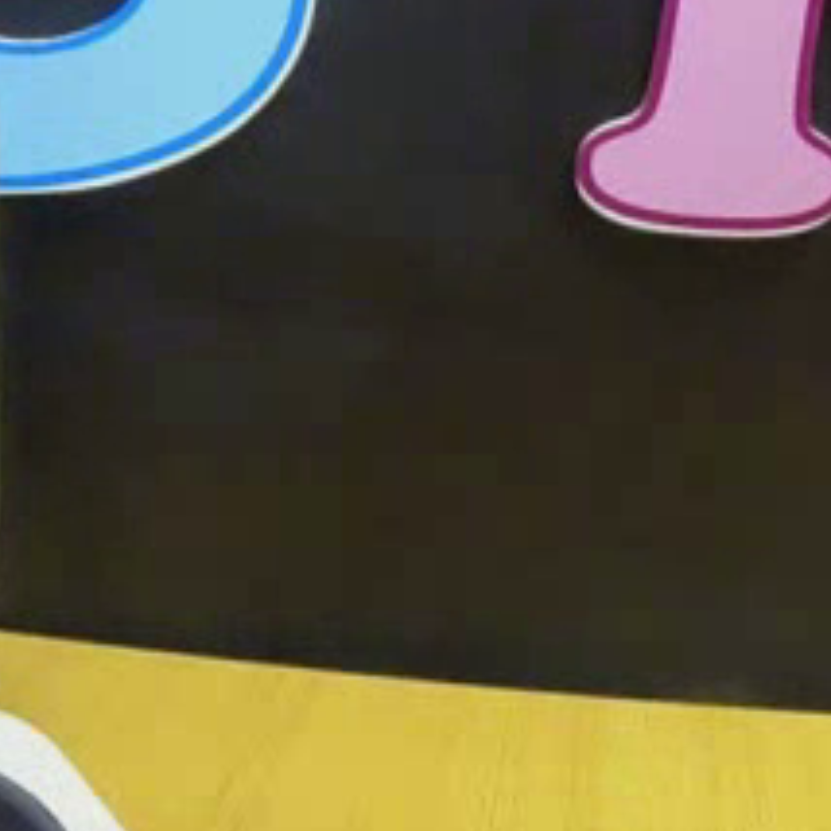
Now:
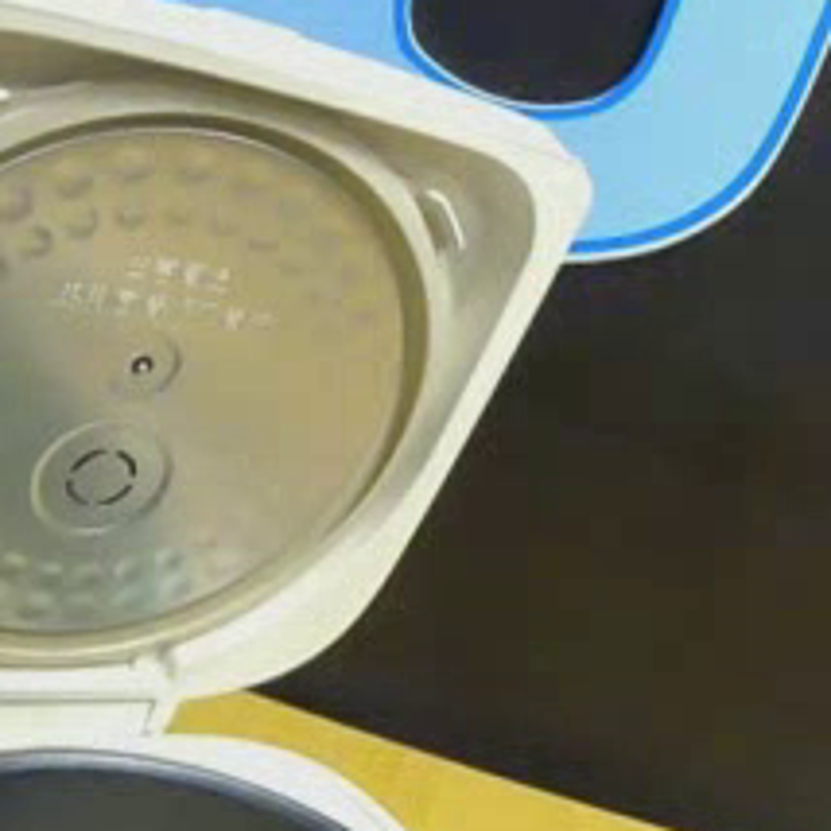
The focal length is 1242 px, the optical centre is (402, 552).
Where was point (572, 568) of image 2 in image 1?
[324, 463]
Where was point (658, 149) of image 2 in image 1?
[194, 37]
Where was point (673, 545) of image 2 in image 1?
[407, 415]
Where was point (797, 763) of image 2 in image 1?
[656, 607]
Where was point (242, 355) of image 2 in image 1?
out of view
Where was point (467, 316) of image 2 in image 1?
out of view
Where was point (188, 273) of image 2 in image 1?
out of view
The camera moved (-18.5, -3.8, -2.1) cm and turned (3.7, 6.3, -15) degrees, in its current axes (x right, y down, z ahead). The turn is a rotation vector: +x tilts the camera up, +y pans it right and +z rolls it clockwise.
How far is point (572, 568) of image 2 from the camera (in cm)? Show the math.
Match in image 1: (324, 463)
Lens distortion: too large to triangulate
Depth by eye ≈ 63.7 cm
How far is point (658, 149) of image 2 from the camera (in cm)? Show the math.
Match in image 1: (194, 37)
Lens distortion: too large to triangulate
Depth by eye ≈ 50.2 cm
